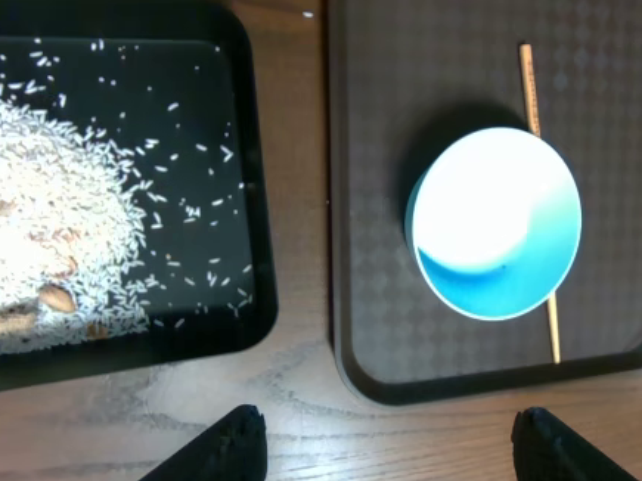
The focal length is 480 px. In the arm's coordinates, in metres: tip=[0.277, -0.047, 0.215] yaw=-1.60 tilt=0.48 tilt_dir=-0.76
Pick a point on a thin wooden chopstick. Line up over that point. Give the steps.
Thin wooden chopstick: at (524, 47)
Where the gripper would land: (278, 291)
Offset right in the image: about 0.178 m
Offset up in the image: about 0.163 m
Image right, in the arm's axes = (cos(yaw), sin(yaw)) = (cos(-1.60), sin(-1.60)) = (-0.029, -1.000)
Image up, in the arm's axes = (-sin(yaw), cos(yaw)) = (1.000, -0.029)
Move = offset right * image right + offset up * image up = 0.178 * (-0.029, -1.000) + 0.163 * (1.000, -0.029) = (0.158, -0.183) m
New position = tip + move = (0.277, -0.047) + (0.158, -0.183) = (0.435, -0.230) m
Length of the move = sqrt(0.158^2 + (-0.183)^2) = 0.242 m
Lined up to begin with (within 0.02 m)? 0.242 >= 0.02, so no
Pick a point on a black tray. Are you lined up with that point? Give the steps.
Black tray: at (425, 86)
Where the gripper would land: (278, 291)
Offset right in the image: about 0.103 m
Offset up in the image: about 0.130 m
Image right, in the arm's axes = (cos(yaw), sin(yaw)) = (cos(-1.60), sin(-1.60)) = (-0.029, -1.000)
Image up, in the arm's axes = (-sin(yaw), cos(yaw)) = (1.000, -0.029)
Move = offset right * image right + offset up * image up = 0.103 * (-0.029, -1.000) + 0.130 * (1.000, -0.029) = (0.127, -0.107) m
New position = tip + move = (0.277, -0.047) + (0.127, -0.107) = (0.404, -0.154) m
Length of the move = sqrt(0.127^2 + (-0.107)^2) = 0.166 m
Lined up (within 0.02 m)? 0.166 >= 0.02, so no
